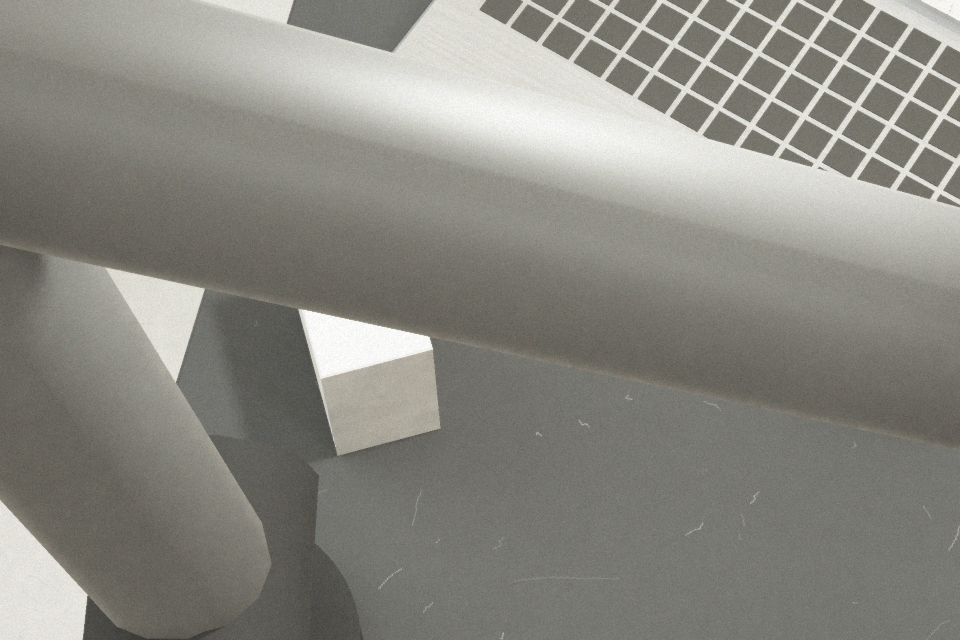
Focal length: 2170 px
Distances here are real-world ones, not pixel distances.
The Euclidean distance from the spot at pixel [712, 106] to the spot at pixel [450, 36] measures 5.4 inches.
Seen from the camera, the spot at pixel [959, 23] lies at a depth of 43.0 inches.
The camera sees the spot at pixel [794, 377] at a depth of 23.3 inches.
